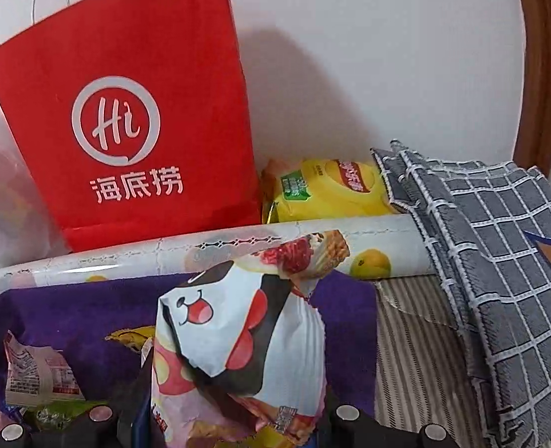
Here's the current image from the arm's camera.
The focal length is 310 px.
distance between the surface at column 305, row 45 and the surface at column 204, row 422: 0.37 m
lens-to-surface at column 462, row 413 distance: 0.17 m
viewer distance to the surface at column 142, row 111: 0.22 m
range to the surface at column 305, row 45: 0.32 m
the surface at column 345, row 53 ↔ the surface at column 462, row 413 distance: 0.38 m
farther item, the surface at column 345, row 53 vs the surface at column 19, row 111: The surface at column 345, row 53
